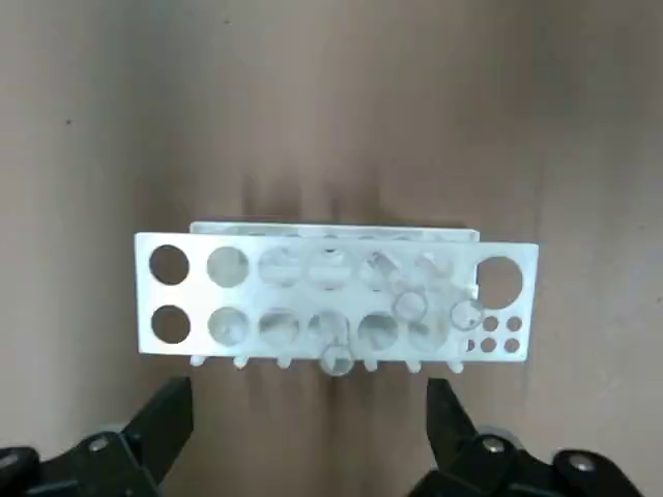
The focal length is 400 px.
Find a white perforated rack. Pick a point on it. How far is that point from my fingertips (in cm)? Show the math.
Where the fingertips would meet: at (312, 384), depth ~ 15.6 cm
White perforated rack: at (339, 295), depth ~ 22.3 cm
Ahead = object depth - fingertip depth = 22.3 - 15.6 = 6.7 cm
Right of the fingertips ~ 1.2 cm
Down from the fingertips ~ -2.8 cm
Straight-line distance = sqrt(ahead**2 + right**2 + down**2) = sqrt(6.7**2 + 1.2**2 + (-2.8)**2) = 7.4 cm
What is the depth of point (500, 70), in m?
0.30
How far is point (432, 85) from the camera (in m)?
0.30
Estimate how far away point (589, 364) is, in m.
0.34
